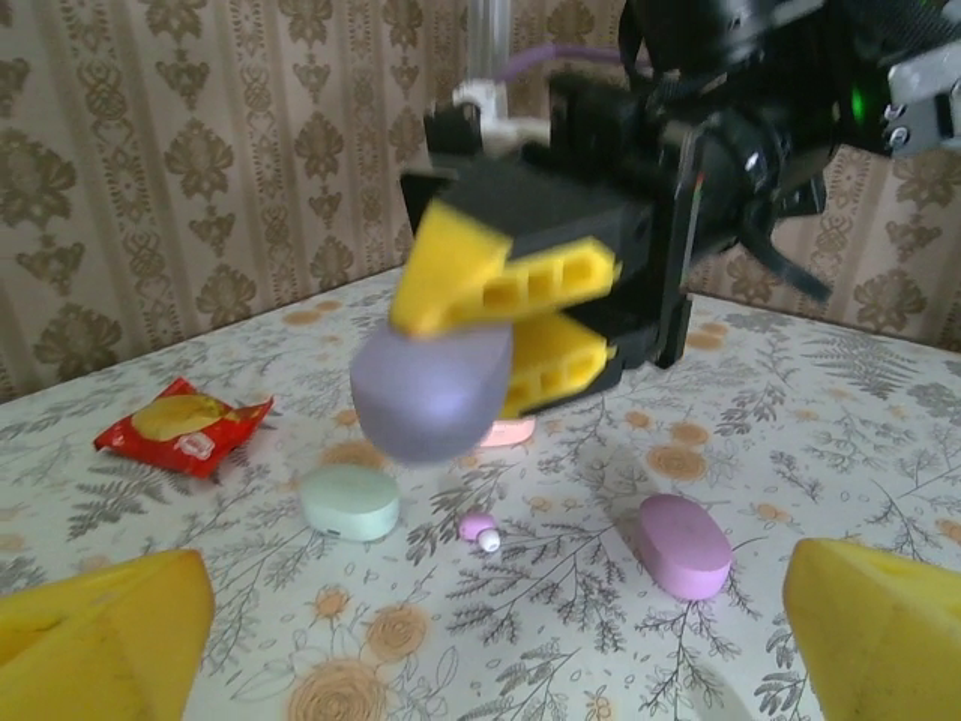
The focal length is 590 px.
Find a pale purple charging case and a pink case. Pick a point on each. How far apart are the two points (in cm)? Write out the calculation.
Pale purple charging case: at (685, 552), depth ≈ 29.3 cm
Pink case: at (521, 431), depth ≈ 41.3 cm
Gap across the image ≈ 8.8 cm
Depth gap = 41.3 - 29.3 = 12.0 cm
Total distance = √(gap across the image² + depth gap²) = √(8.8² + 12.0²) = 14.9 cm
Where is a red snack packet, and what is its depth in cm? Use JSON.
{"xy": [182, 434], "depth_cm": 37.4}
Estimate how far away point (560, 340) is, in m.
0.20
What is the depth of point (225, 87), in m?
0.55
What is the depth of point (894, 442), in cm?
42.8
